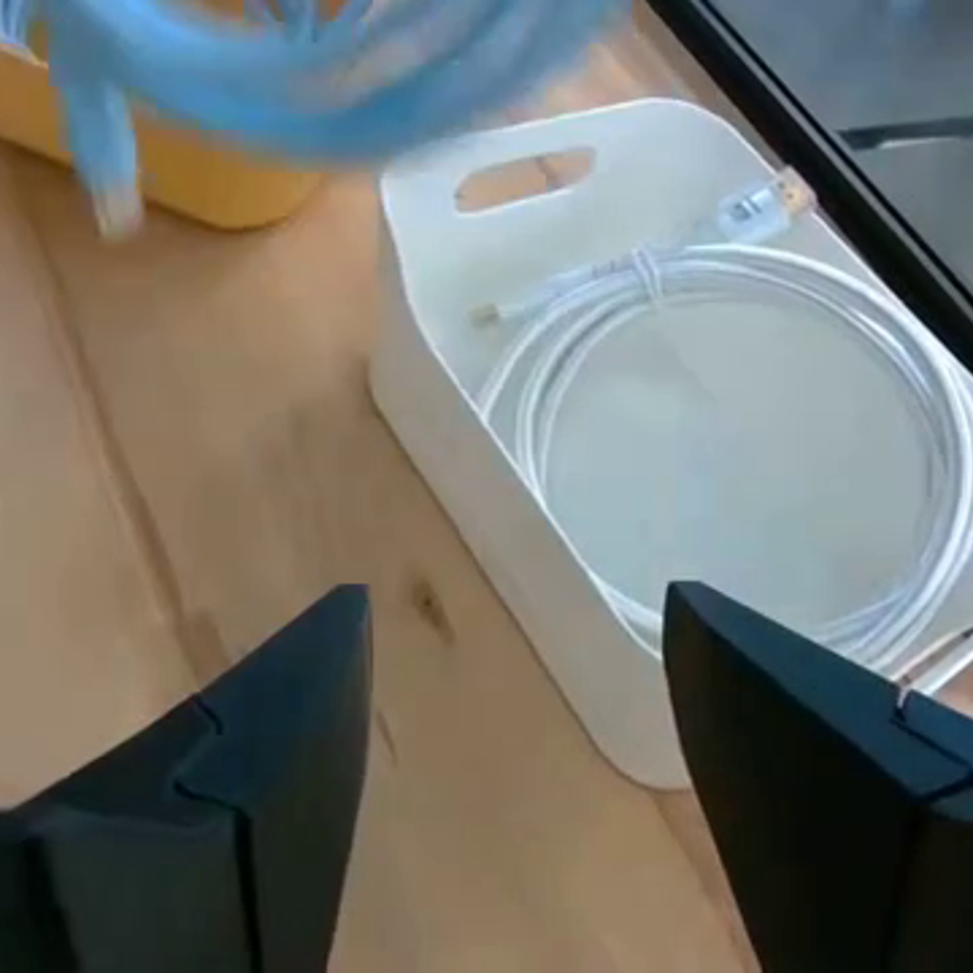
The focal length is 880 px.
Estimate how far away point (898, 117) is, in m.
2.15
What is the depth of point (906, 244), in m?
0.40
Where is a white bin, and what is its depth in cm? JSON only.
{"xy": [731, 463], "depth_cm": 31.9}
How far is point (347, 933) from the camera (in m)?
0.21
